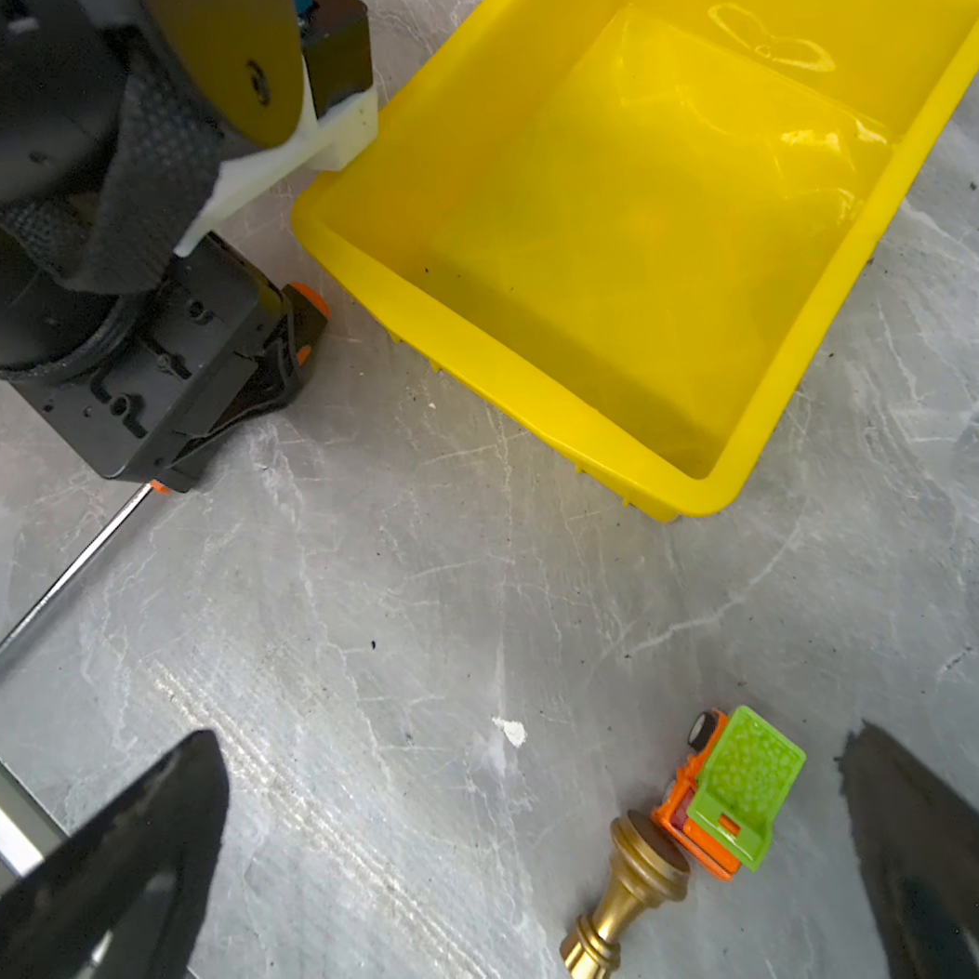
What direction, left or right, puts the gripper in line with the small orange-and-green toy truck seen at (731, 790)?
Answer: right
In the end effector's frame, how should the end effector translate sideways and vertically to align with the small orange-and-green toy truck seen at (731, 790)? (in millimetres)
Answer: right by 64 mm; down by 116 mm
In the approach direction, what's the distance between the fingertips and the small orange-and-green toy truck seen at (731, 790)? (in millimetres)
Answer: 76 mm
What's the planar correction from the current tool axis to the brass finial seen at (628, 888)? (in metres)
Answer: right by 0.029 m; down by 0.147 m
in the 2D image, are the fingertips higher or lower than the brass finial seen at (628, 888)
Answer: higher
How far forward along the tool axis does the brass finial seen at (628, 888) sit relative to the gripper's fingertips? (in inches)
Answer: 2.5 in
